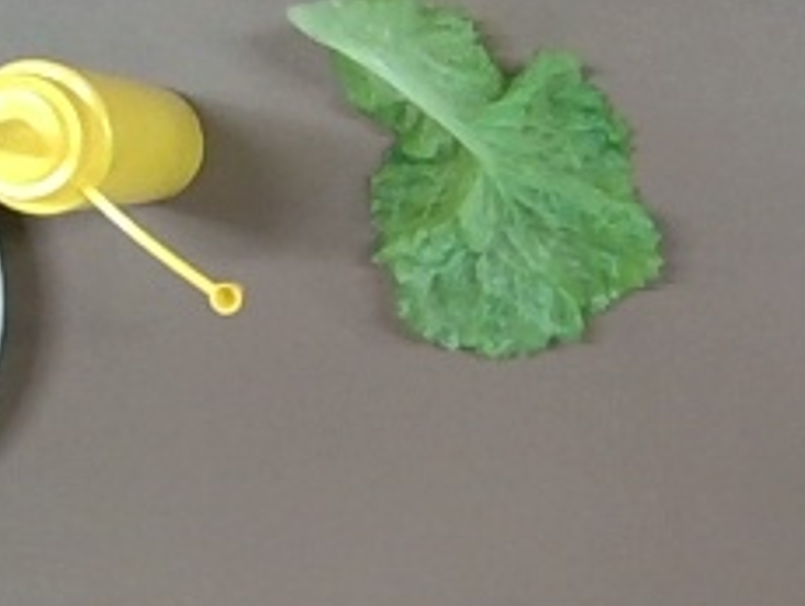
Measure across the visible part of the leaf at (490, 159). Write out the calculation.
Physical size ≈ 14.2 cm
Edge pixels: (436, 6), (555, 343)
Apparent size = √((555 − 436)² + (343 − 6)²) = 357 px
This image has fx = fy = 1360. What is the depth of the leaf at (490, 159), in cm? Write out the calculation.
Depth = focal length × physical size ÷ apparent size = 1360 × 14.2 ÷ 357 = 54.1 cm
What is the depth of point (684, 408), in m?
0.576
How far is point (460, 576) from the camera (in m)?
0.594
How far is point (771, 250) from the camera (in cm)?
56.2
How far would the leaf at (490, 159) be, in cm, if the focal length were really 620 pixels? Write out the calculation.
Depth = focal length × physical size ÷ apparent size = 620 × 14.2 ÷ 357 = 24.7 cm
